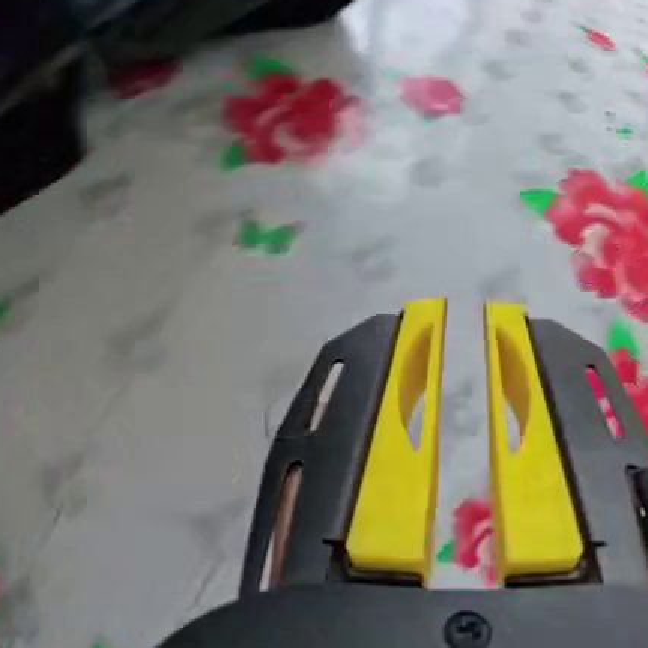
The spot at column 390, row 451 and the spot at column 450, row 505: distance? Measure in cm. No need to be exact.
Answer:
approx. 25 cm
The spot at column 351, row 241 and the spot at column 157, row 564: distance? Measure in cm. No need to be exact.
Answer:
approx. 30 cm
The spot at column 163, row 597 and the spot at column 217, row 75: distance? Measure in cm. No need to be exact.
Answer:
approx. 49 cm
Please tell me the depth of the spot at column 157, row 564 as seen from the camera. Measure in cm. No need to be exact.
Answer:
approx. 27 cm
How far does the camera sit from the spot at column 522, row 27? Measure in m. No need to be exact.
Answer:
approx. 0.56 m
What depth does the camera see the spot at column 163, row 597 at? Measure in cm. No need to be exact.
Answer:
approx. 27 cm
